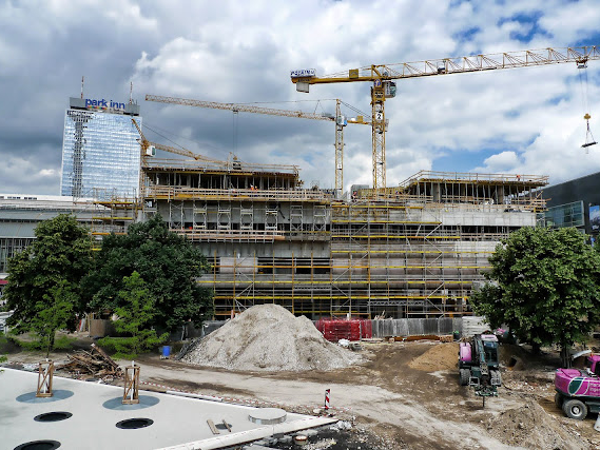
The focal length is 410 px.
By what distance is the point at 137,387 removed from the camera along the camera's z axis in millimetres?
17502

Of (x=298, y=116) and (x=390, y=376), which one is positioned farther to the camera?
(x=298, y=116)

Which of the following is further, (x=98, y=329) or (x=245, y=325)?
(x=98, y=329)

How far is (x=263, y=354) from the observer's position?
27296mm

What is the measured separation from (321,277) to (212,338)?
14310mm

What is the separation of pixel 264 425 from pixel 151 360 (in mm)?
15996

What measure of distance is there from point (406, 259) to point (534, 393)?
2139cm

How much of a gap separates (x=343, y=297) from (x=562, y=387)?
2364cm

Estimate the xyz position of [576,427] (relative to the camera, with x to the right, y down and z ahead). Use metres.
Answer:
(10.99, 8.05, 15.93)

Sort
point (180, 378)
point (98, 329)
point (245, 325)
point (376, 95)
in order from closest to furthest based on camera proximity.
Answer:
point (180, 378) → point (245, 325) → point (98, 329) → point (376, 95)

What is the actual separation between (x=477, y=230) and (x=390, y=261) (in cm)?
1254

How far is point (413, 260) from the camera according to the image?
140ft

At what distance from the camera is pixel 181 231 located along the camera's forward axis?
4033 centimetres

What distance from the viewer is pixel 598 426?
51.5 ft

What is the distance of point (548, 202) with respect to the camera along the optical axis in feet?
238

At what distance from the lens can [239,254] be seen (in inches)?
1640

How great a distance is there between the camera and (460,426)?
16.0 metres

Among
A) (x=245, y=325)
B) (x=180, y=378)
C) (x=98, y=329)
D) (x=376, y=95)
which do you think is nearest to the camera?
(x=180, y=378)

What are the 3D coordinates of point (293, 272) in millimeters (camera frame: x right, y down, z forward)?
(-614, 4710, 40367)

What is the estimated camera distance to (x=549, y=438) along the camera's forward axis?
539 inches

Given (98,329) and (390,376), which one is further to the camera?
(98,329)

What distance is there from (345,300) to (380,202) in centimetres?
1174

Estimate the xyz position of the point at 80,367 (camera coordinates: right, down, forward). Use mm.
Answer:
(-12434, 8079, 23361)
